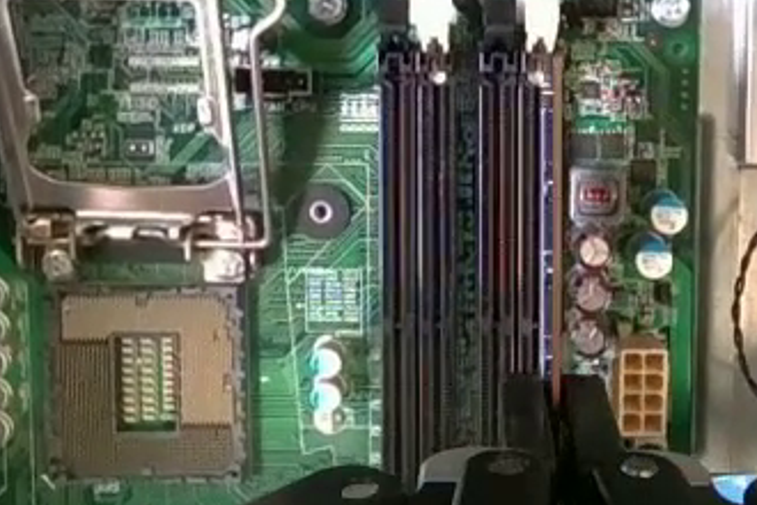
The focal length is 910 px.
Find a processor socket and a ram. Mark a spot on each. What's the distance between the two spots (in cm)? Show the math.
Processor socket: at (147, 386), depth ≈ 19.3 cm
Ram: at (547, 239), depth ≈ 18.5 cm
Gap across the image ≈ 9.0 cm
Depth gap = 19.3 − 18.5 = 0.8 cm
Straight-line distance = √(gap across the image² + depth gap²) = √(9.0² + 0.8²) = 9.0 cm
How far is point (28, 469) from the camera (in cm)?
19.4
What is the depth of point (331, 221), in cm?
19.1
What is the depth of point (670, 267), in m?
0.187
